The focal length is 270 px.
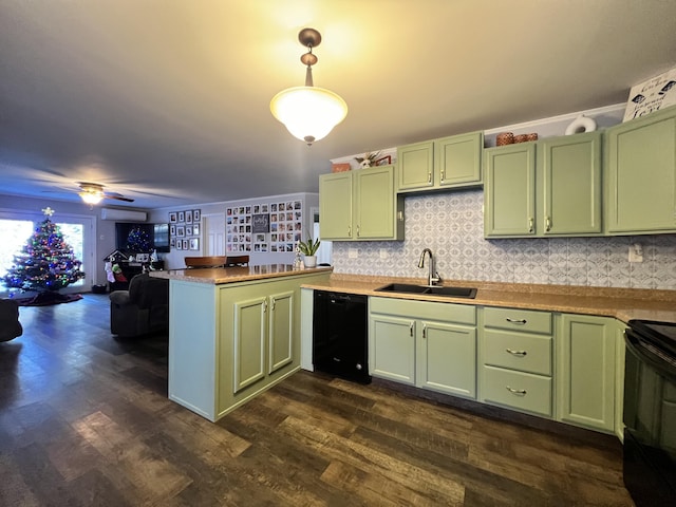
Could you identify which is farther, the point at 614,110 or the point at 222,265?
the point at 222,265

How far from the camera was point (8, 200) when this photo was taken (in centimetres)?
569

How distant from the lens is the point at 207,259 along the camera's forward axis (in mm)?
2943

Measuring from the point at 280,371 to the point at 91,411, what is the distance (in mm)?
1399

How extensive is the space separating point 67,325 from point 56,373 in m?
2.06

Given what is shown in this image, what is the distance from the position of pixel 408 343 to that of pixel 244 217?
17.1 feet

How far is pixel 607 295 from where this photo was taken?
81.0 inches

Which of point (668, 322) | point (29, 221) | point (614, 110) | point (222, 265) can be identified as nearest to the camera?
point (668, 322)

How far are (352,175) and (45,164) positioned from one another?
4.01 metres

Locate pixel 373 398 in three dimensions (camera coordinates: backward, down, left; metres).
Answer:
(-2.25, 1.20, -0.29)

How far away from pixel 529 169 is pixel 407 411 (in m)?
2.07

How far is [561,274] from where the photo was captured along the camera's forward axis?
2.21m

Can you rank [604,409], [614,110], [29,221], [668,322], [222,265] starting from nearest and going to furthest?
[668,322], [604,409], [614,110], [222,265], [29,221]

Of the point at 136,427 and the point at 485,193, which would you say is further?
the point at 485,193

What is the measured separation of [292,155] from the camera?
130 inches

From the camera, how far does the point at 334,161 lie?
3.41 metres

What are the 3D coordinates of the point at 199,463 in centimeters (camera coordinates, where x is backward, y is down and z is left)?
(-156, 120, 80)

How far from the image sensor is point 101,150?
3074 mm

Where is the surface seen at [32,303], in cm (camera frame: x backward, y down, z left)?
(-547, 101, 613)

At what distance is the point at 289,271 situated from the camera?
256 cm

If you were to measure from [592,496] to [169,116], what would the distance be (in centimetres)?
369

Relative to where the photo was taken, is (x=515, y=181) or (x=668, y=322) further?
(x=515, y=181)

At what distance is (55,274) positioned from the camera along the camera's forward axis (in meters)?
5.73
